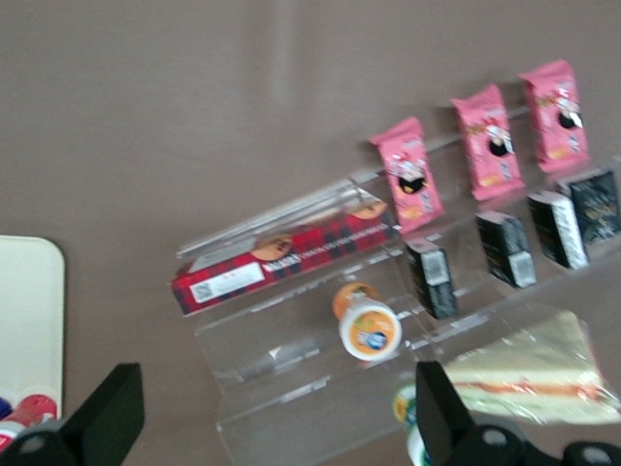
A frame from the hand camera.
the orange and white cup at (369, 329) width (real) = 52 mm
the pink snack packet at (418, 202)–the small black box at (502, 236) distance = 104 mm
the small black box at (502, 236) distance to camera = 465 mm
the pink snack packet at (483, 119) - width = 53 mm
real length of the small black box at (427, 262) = 80 mm
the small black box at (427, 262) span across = 39 mm
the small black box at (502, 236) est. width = 48 mm
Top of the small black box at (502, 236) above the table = 147 mm
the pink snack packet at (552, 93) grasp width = 53 mm
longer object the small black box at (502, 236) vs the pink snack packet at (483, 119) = the pink snack packet
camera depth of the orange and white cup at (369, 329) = 436 mm
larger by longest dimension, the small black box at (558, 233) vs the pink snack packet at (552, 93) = the pink snack packet
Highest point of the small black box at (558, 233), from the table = 146 mm
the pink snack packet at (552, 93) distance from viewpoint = 531 mm
